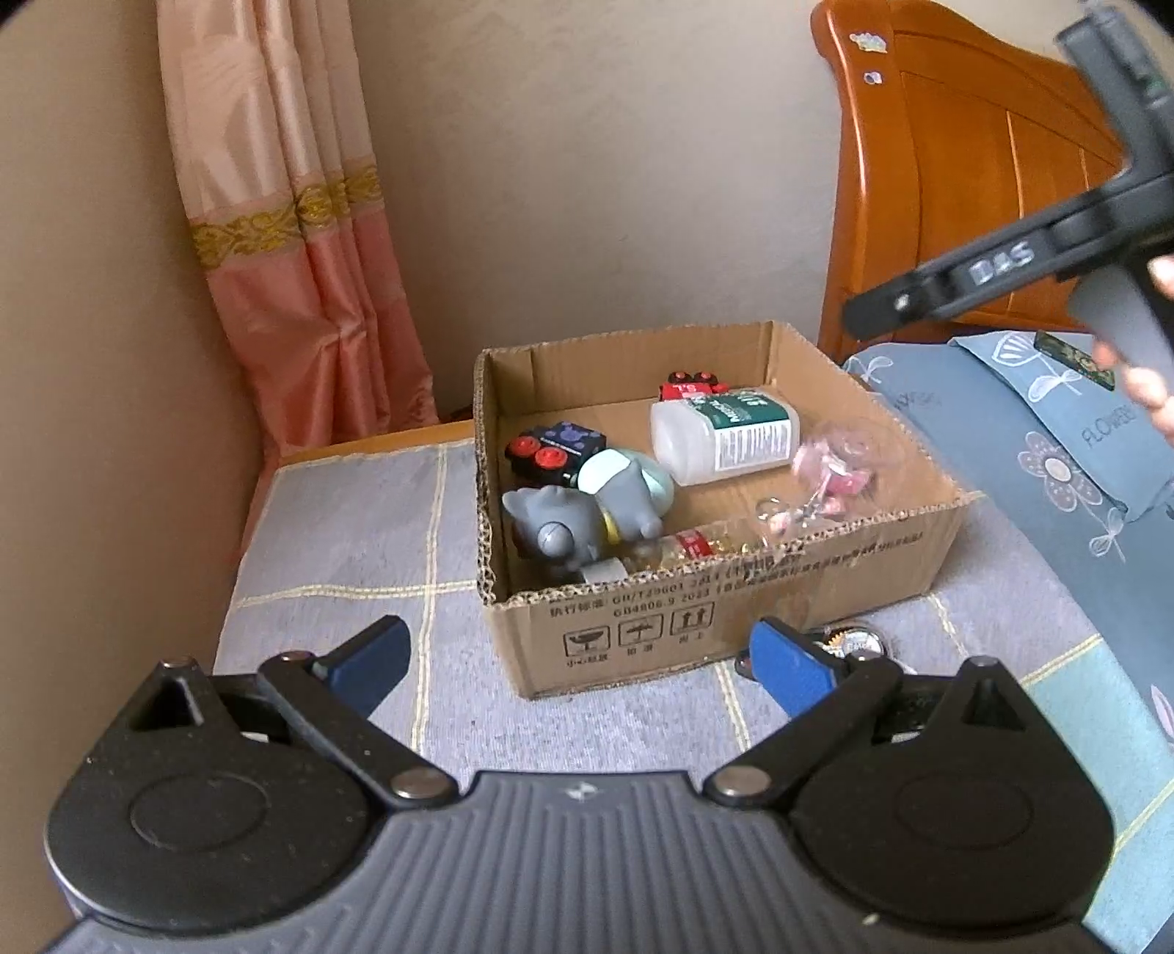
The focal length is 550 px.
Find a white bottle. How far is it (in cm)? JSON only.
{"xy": [706, 439], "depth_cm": 31.9}
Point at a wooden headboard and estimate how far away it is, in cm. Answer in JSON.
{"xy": [963, 130], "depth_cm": 58.3}
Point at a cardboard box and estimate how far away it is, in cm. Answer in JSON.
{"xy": [650, 624], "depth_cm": 23.3}
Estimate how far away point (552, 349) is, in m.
0.41
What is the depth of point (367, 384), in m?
0.63
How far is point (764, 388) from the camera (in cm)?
45.3
